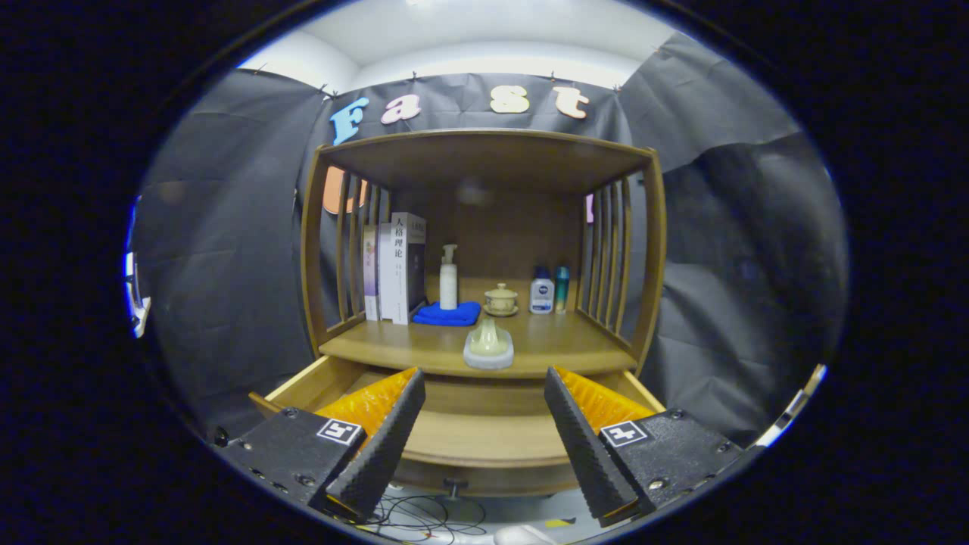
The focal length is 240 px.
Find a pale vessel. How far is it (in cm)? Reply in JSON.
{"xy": [488, 344], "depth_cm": 33.2}
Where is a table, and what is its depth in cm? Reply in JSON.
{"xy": [560, 344], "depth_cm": 41.6}
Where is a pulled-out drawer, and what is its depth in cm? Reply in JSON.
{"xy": [484, 435], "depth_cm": 27.9}
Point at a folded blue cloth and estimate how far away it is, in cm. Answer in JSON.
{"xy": [448, 314], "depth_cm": 52.4}
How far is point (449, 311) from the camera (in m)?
0.550
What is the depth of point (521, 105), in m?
0.900
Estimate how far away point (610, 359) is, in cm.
33.7
